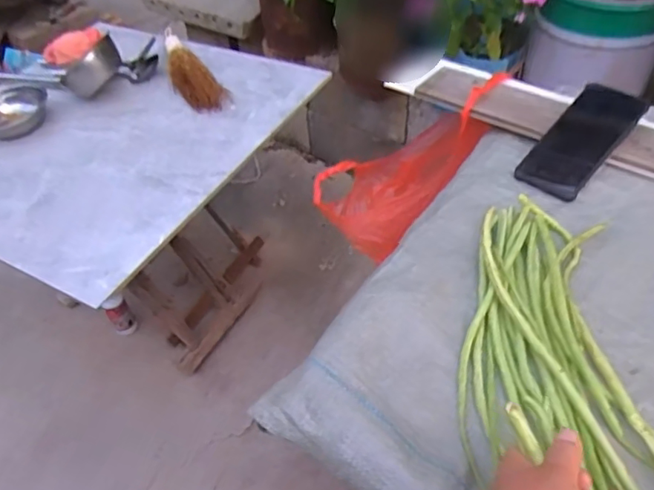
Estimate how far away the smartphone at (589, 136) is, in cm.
67.9
